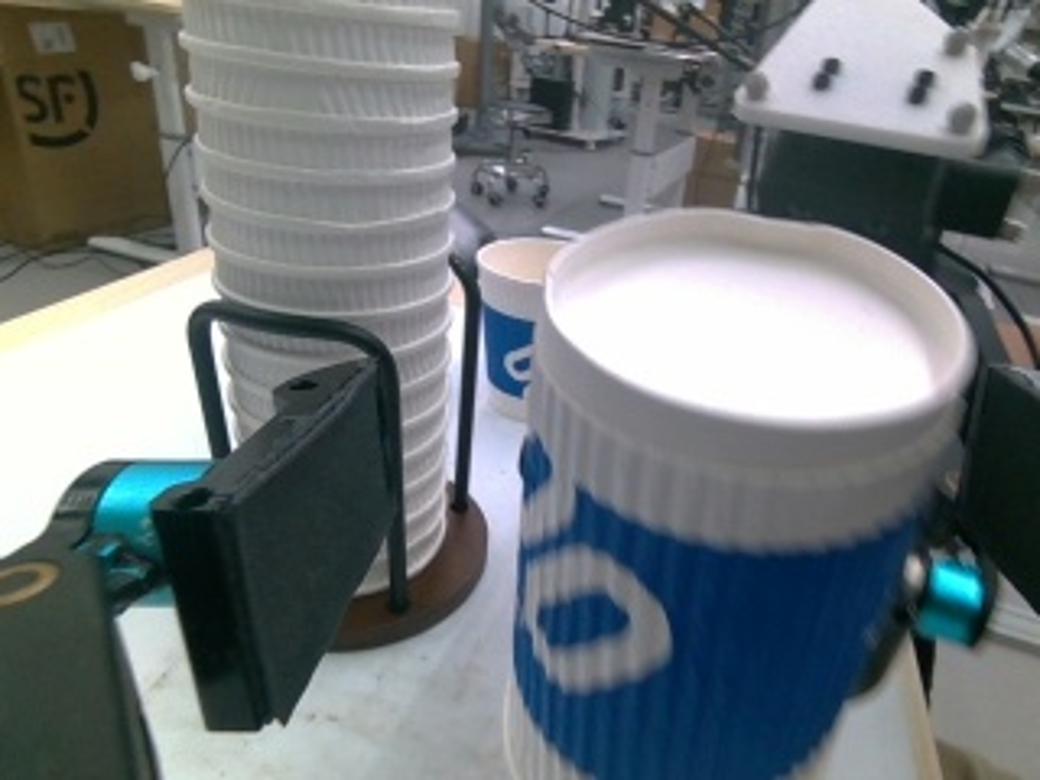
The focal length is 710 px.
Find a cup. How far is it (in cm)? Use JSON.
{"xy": [511, 261], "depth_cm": 41.5}
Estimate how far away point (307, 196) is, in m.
0.202
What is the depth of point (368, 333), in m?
0.215
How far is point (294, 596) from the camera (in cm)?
7.4
